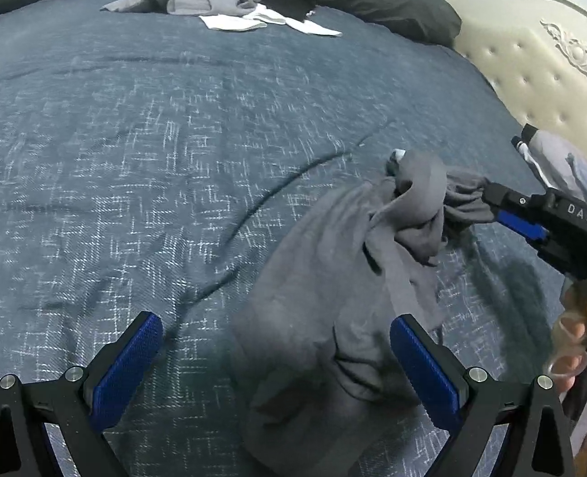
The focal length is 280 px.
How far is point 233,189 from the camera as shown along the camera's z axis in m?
0.183

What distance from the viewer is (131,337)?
83mm

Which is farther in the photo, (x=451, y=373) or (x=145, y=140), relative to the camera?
(x=145, y=140)

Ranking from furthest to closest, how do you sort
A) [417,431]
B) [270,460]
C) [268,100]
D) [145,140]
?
1. [268,100]
2. [145,140]
3. [417,431]
4. [270,460]

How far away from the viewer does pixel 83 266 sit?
0.411 feet

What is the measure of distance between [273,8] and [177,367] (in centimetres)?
64.1

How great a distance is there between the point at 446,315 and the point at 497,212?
0.103 meters

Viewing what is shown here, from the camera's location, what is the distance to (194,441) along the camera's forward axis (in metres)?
0.101

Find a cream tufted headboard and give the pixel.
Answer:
(546, 81)

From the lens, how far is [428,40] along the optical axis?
0.760 meters

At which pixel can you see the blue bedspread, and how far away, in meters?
(116, 158), 0.161 meters

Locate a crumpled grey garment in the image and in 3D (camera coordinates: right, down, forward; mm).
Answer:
(334,330), at (20, 45, 131)

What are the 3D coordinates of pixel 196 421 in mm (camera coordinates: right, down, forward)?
(-45, 89, 107)

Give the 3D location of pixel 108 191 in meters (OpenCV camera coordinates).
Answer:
(-0.119, -0.030, 0.150)

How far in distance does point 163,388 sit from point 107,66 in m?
0.309

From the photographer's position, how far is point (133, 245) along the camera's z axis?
0.467 feet

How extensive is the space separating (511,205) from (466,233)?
0.287ft

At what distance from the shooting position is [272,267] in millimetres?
149

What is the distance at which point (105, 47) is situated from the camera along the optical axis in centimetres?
22.9

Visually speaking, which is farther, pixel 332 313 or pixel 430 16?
pixel 430 16
